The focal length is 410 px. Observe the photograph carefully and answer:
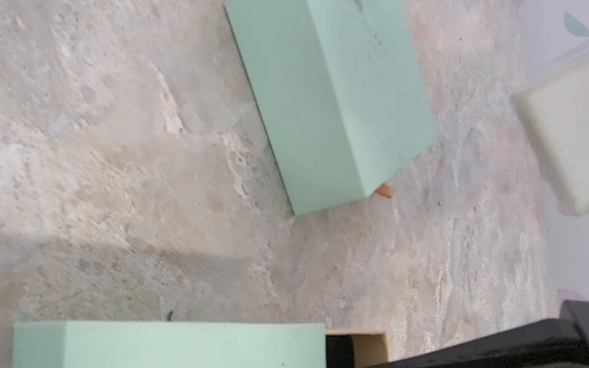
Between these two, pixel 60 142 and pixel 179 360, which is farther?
pixel 60 142

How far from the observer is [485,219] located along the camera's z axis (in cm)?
42.7

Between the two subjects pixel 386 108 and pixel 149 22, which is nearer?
pixel 149 22

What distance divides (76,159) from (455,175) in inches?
12.98

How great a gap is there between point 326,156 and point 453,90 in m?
0.27

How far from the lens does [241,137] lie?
0.17m

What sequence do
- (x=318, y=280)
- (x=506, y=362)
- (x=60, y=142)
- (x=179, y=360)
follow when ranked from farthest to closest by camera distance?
(x=318, y=280)
(x=506, y=362)
(x=60, y=142)
(x=179, y=360)

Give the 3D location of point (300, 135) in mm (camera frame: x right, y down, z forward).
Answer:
(0, -18, 184)

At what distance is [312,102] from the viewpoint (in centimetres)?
17.8

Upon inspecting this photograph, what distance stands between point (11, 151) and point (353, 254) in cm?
17.6

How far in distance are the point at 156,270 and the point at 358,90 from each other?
0.11 meters

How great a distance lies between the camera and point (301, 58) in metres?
0.18

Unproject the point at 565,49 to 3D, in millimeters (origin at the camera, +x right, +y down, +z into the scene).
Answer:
(337, -153, 681)

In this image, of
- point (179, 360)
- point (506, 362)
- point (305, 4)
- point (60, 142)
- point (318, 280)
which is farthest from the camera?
point (318, 280)

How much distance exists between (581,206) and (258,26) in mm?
123

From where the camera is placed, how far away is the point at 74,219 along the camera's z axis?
0.11 meters

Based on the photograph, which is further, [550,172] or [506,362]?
[506,362]

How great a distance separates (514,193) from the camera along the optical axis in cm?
52.2

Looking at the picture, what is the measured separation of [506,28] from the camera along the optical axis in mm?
621

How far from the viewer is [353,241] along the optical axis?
0.24 metres

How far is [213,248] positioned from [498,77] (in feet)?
1.57

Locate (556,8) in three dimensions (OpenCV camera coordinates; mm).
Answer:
(326, -204, 691)

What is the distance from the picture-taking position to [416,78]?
0.789ft
